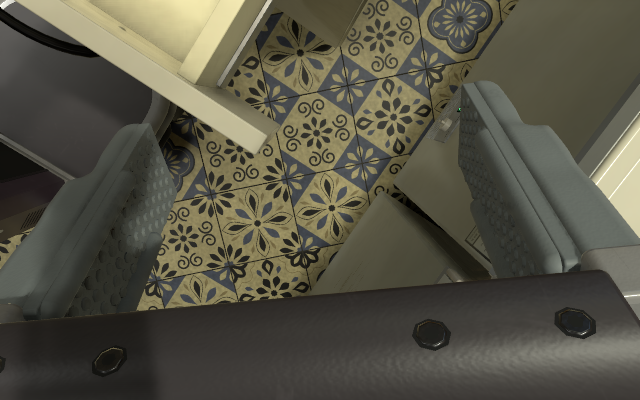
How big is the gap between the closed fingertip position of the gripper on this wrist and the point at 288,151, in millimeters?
1133

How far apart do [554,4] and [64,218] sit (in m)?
1.057

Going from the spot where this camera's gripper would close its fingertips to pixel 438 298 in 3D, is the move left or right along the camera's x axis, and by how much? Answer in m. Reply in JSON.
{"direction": "right", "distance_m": 0.020}

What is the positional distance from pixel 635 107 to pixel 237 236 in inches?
39.91

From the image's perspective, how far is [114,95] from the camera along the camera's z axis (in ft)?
3.275

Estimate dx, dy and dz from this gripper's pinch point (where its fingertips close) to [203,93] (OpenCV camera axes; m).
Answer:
(-0.082, -0.060, 0.196)

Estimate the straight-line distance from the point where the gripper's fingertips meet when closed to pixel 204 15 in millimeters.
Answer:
374

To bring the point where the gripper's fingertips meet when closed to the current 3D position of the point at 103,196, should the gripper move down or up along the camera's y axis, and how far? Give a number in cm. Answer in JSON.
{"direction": "down", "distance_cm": 1.8}

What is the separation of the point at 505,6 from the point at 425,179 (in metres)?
0.548

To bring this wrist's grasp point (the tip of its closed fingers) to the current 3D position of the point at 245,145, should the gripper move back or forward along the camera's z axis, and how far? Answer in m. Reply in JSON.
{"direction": "forward", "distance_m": 0.203}

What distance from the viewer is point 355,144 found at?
50.32 inches

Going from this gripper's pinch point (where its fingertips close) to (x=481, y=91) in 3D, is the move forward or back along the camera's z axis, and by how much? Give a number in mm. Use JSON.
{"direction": "back", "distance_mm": 20}

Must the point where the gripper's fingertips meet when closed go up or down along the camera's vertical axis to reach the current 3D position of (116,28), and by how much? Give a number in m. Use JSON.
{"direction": "up", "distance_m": 0.123}

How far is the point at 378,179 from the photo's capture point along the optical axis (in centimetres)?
129.9

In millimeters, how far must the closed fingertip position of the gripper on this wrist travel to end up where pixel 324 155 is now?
1134

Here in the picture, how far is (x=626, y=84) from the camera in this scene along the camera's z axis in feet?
1.847

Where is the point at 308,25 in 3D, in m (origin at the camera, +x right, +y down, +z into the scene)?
(-0.026, -0.391, 1.064)

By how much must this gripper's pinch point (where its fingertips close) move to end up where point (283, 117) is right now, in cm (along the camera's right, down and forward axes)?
(-9.3, -20.0, 110.6)

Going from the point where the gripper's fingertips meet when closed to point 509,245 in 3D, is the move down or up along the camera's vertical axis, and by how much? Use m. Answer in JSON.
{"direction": "down", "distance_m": 0.029}

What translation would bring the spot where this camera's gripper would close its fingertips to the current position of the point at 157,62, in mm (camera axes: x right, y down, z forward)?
(-116, -83, 197)
